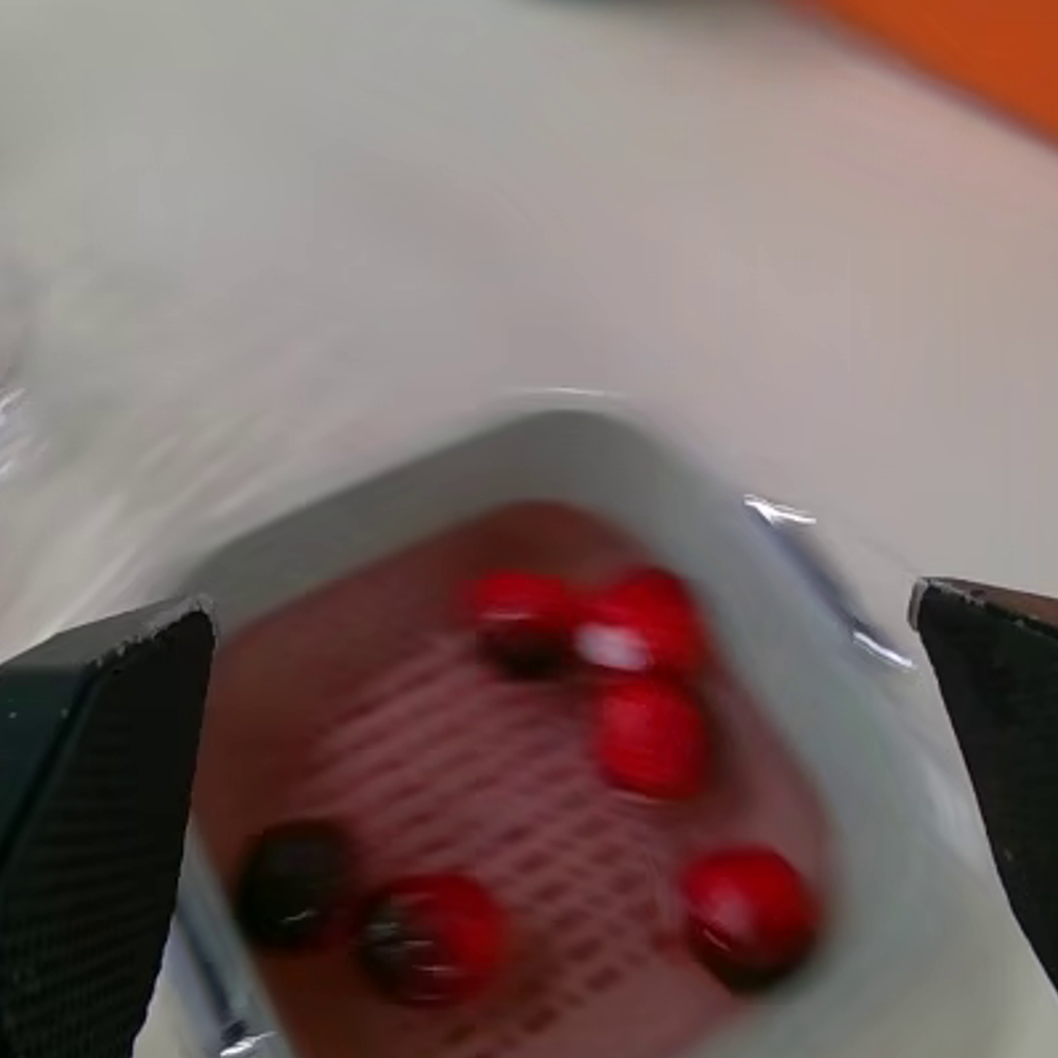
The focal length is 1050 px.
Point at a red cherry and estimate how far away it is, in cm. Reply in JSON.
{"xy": [750, 902], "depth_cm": 22.0}
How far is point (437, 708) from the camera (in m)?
0.260
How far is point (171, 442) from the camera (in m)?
0.319
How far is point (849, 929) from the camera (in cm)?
21.9
